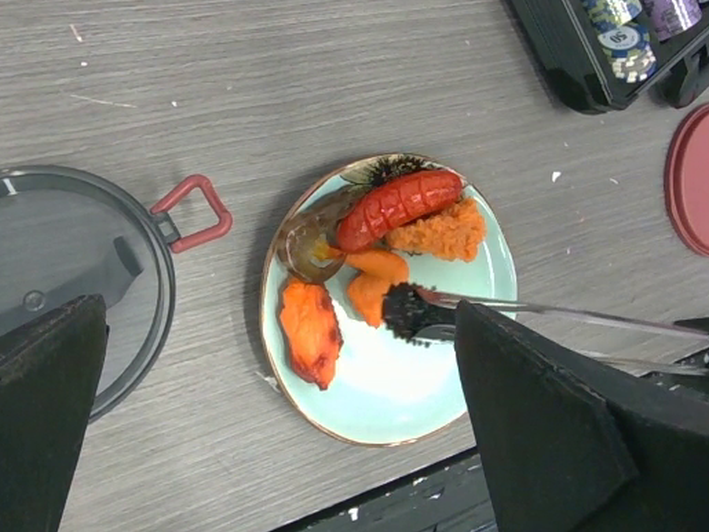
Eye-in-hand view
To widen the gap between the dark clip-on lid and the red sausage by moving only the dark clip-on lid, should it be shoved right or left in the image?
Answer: left
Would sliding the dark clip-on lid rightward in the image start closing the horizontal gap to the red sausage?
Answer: yes
